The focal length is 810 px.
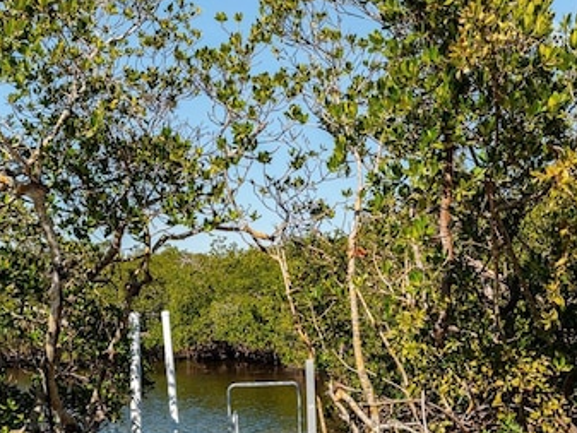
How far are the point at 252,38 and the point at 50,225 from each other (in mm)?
2544

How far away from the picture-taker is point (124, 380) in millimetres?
7985

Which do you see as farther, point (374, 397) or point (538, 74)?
point (374, 397)

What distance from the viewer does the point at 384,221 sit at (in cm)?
659

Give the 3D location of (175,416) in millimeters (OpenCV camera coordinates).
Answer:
(-1212, 2150, 8561)

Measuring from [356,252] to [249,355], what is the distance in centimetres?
2401

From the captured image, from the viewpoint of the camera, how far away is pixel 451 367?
19.4 feet

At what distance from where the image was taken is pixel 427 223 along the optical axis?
16.3ft

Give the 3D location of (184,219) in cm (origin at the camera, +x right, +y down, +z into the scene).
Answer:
(-93, 4, 725)

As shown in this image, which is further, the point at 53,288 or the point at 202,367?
the point at 202,367

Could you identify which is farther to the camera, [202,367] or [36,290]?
[202,367]

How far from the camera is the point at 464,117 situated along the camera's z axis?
16.1 feet

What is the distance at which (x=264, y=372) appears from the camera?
27.9 m

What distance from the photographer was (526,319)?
6.14m

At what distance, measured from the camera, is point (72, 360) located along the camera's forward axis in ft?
25.5

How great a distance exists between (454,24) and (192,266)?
88.7ft

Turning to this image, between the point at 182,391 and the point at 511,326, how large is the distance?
691 inches

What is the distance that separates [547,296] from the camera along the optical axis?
586cm

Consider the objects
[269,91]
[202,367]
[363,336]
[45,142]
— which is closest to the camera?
[45,142]

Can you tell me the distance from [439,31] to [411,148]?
76 cm

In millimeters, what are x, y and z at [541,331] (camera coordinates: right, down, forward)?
(1804, 816, 5654)

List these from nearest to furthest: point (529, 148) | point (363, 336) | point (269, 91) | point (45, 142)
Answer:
point (529, 148)
point (45, 142)
point (269, 91)
point (363, 336)

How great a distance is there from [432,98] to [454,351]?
2.01 m
